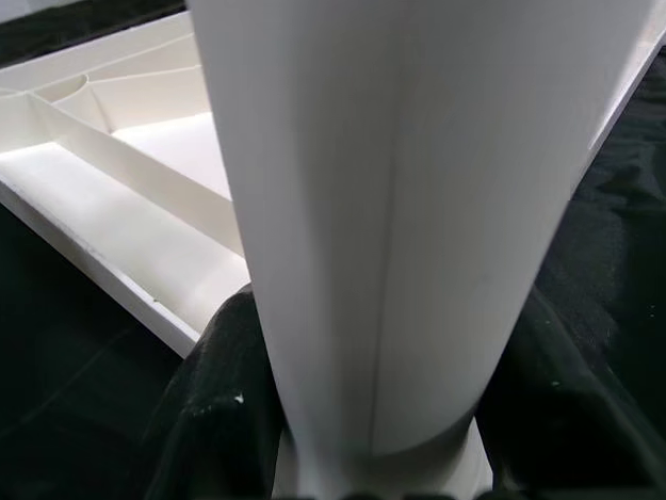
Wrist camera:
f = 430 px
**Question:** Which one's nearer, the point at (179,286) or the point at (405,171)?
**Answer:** the point at (405,171)

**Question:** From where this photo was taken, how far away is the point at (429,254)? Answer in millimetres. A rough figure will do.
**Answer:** 59mm

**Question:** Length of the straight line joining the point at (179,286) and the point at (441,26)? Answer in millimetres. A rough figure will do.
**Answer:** 147mm

